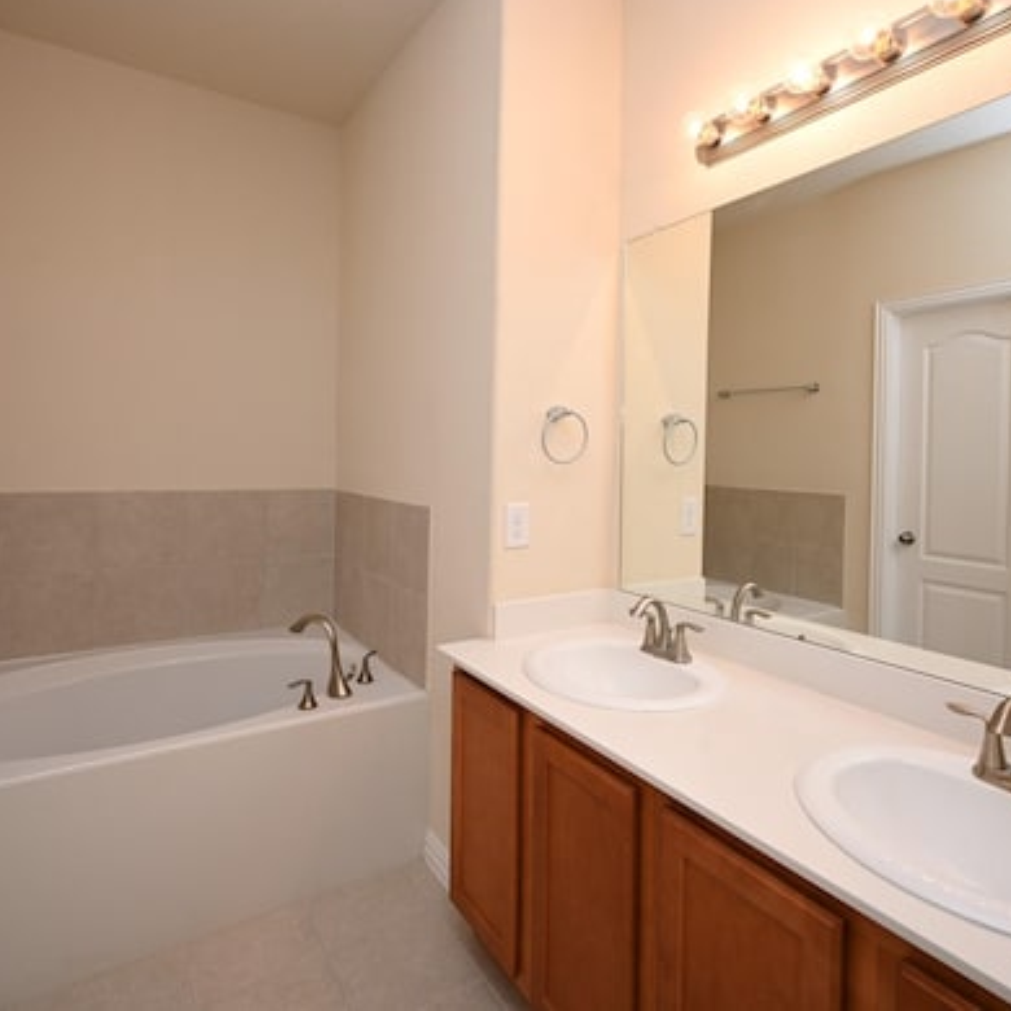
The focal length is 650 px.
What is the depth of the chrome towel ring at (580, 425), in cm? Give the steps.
Edge pixels: (563, 405), (563, 465)
Actual size ≈ 18.0 cm
Size in pixels = 465 - 405 = 60 px
Distance from the camera = focal length * actual size / size in pixels = 650 * 18.0 / 60 = 195.0 cm
